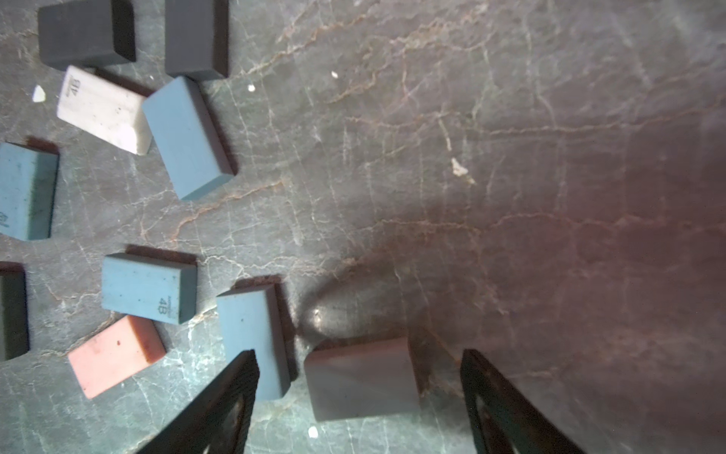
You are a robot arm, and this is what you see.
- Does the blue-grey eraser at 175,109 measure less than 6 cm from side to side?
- Yes
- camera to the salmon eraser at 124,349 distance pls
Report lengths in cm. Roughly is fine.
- Depth: 12 cm.
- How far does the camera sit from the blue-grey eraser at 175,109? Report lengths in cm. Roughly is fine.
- Somewhere near 11 cm.
